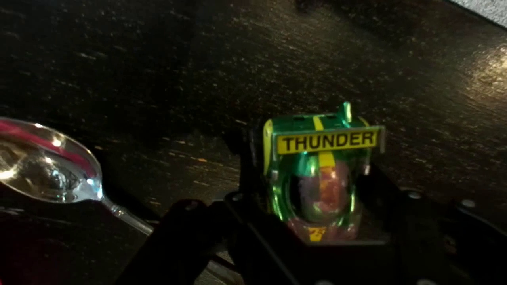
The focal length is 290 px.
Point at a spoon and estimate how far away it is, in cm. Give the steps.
Position in the image: (50, 167)
Edge pixels: (67, 203), (85, 147)
Span in pixels = √((85 - 67)² + (203 - 147)²) = 59 px
Real span ≈ 3.5 cm
Depth = focal length × real span / span in pixels = 290 × 3.5 / 59 = 17.2 cm
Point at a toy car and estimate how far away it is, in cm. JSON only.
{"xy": [317, 145], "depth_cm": 13.1}
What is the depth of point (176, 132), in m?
0.184
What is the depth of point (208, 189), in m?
0.196
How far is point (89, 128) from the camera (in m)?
0.175
